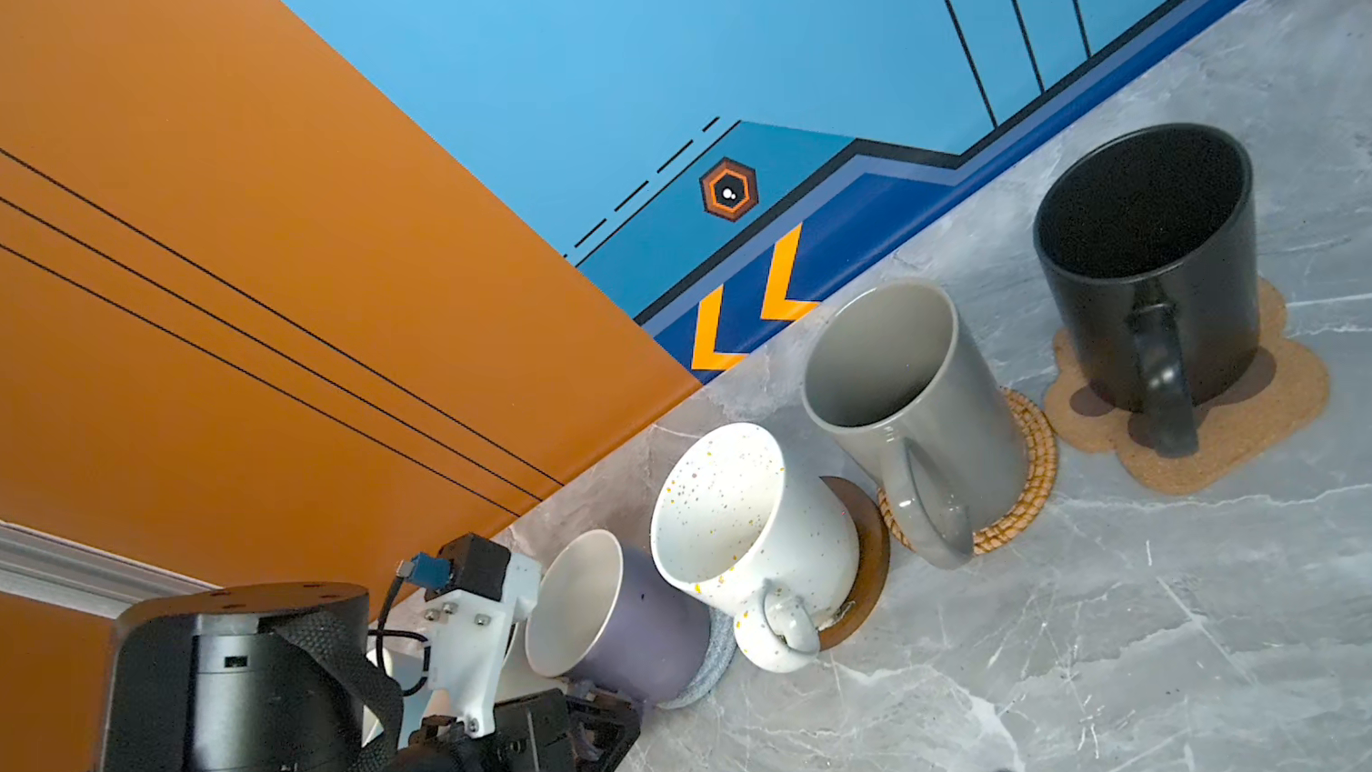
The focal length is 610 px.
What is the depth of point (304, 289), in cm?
47.7
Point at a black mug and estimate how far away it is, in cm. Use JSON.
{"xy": [1146, 247], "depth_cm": 30.3}
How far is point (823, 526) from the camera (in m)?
0.324
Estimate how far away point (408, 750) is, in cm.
26.6
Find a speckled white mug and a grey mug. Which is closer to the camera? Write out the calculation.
Speckled white mug: at (753, 573), depth ≈ 29.5 cm
Grey mug: at (874, 375), depth ≈ 32.5 cm
Depths: 29.5 < 32.5
Closer: speckled white mug
